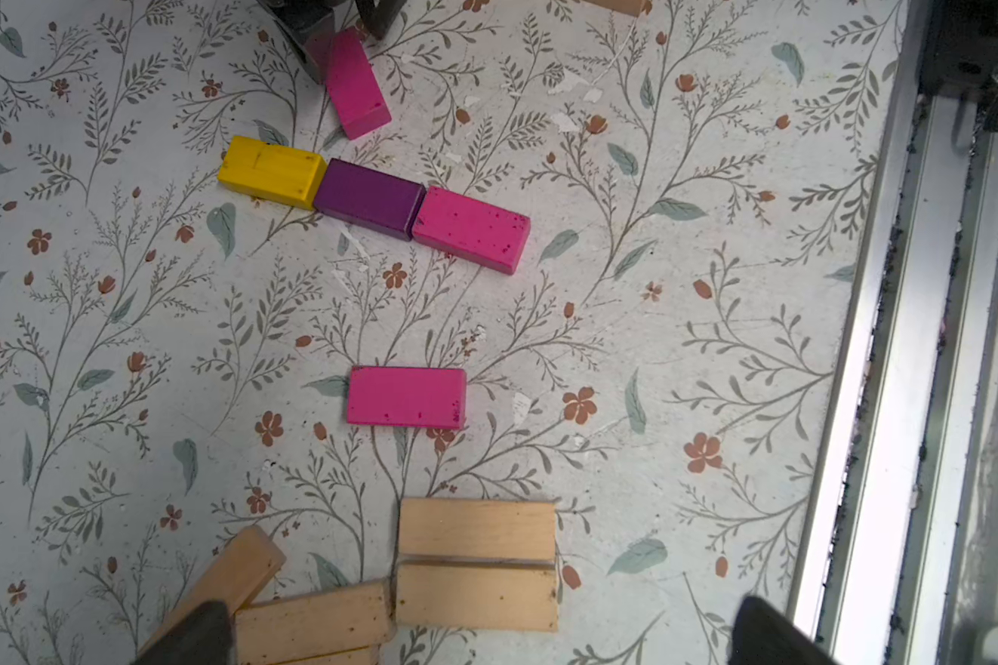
Input: fingertips to the loose magenta block under 20 inches?
Options: Yes | No
Output: Yes
Input: What's the approach-axis offset to the tan blocks from the fingertips?
Options: 8.6 inches | 18.2 inches | 4.1 inches
Output: 4.1 inches
